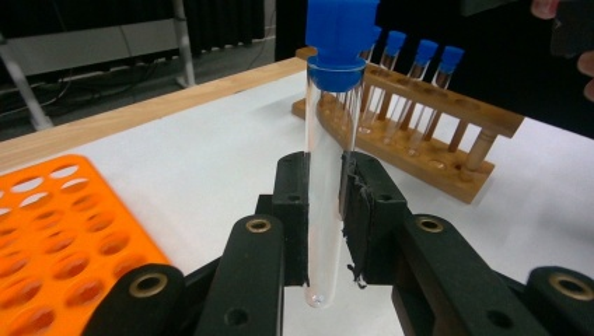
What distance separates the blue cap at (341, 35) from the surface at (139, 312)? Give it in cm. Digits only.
6.2
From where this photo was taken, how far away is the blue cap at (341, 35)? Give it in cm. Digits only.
5.9
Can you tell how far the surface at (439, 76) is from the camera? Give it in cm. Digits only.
28.8
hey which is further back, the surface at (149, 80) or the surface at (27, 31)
surface at (149, 80)
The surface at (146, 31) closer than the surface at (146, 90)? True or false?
true
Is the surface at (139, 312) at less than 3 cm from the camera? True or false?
false
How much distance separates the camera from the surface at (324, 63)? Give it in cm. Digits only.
6.3
